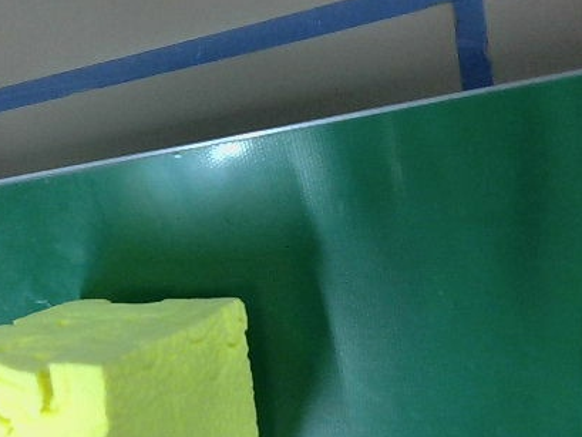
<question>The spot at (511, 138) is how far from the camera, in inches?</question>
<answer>Around 6.2 in.</answer>
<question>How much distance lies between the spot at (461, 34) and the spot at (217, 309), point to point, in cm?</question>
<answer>Close to 12.4 cm.</answer>
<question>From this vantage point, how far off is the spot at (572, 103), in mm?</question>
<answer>Estimated at 153 mm.</answer>
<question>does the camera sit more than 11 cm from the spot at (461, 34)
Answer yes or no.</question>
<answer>yes</answer>
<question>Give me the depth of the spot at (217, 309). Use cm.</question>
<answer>Around 17.4 cm.</answer>
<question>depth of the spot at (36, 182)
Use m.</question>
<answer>I'd estimate 0.201 m.</answer>
